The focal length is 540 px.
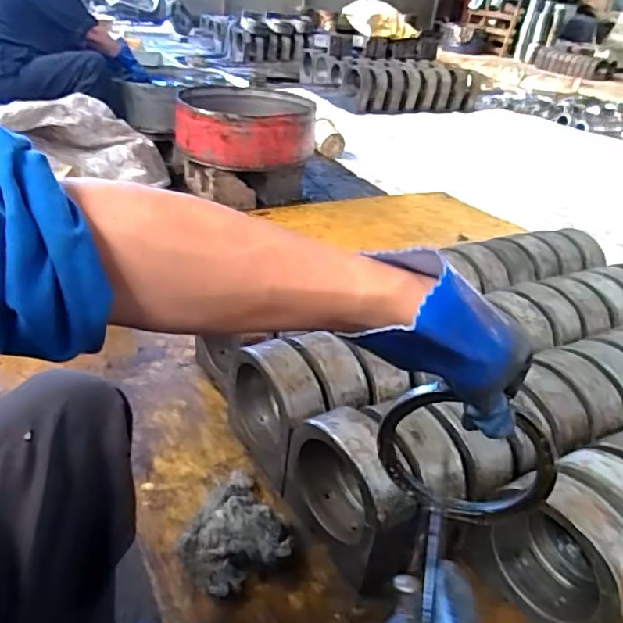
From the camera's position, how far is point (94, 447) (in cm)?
51.9

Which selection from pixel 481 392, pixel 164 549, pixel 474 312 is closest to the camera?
pixel 474 312

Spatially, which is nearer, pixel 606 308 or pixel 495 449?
pixel 495 449

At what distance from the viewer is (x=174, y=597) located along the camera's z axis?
2.755 feet

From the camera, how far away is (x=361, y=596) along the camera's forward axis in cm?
89.7

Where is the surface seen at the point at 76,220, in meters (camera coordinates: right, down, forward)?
(-0.125, -0.048, 0.286)

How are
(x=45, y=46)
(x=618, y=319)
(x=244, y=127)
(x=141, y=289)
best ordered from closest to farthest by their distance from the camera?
(x=141, y=289) < (x=618, y=319) < (x=244, y=127) < (x=45, y=46)

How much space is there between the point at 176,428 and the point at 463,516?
0.772m

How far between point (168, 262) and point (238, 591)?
2.405ft

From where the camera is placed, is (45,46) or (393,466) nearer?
(393,466)

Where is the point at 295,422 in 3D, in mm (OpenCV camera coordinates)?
(-28, 197, 955)

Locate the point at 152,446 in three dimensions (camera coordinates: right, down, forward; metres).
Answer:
(-0.335, 0.285, 1.123)

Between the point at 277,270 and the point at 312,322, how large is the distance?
0.051m

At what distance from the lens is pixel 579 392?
1063 mm

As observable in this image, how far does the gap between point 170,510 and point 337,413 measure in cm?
36.8

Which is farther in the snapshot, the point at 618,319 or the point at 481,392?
the point at 618,319

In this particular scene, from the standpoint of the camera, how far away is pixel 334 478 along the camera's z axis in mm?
957

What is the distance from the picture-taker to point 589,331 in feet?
4.418

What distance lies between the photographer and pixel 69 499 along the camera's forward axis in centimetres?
51.3

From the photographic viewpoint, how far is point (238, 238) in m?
0.333

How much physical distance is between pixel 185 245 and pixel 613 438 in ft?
3.009

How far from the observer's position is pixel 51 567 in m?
0.507

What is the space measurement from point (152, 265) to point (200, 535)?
2.214 feet
